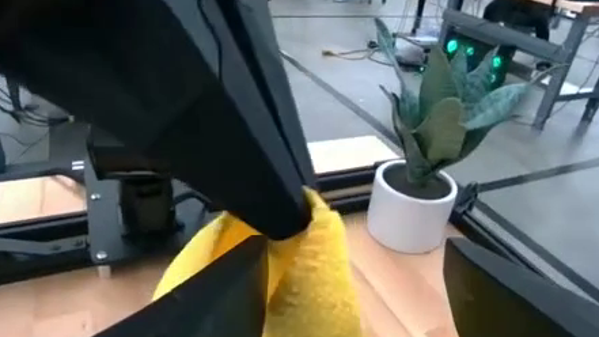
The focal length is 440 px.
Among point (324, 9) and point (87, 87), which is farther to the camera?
point (324, 9)

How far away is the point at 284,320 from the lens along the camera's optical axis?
0.099m

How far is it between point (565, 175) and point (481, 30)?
1.304 meters

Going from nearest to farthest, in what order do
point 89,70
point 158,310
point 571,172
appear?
point 158,310
point 89,70
point 571,172

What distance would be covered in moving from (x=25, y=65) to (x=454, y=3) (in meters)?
4.140

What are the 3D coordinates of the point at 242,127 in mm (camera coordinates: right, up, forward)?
(-12, 8, 92)

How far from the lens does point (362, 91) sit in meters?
3.382

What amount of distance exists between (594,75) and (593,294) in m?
2.448

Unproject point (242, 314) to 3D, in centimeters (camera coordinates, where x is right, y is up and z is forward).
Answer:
(-1.1, -2.9, 8.6)

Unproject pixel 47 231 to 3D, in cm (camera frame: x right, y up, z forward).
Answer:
(-27.1, -6.8, 47.6)

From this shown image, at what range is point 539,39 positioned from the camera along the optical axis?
9.959 ft

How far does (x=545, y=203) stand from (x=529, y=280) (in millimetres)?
2528

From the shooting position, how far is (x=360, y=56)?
415.9 centimetres

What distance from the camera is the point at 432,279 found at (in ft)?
1.600

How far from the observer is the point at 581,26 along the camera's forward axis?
288.8 cm

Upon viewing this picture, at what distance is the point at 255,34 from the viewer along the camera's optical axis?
0.100 m

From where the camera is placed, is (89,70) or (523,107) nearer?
(89,70)

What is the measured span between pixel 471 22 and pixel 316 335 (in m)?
3.746

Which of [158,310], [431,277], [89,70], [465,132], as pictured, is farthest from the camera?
[431,277]

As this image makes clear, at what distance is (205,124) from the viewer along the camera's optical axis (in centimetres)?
9.3

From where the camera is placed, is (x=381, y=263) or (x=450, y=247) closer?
(x=450, y=247)

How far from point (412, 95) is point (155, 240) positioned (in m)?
0.309

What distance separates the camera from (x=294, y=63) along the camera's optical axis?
383.3 cm
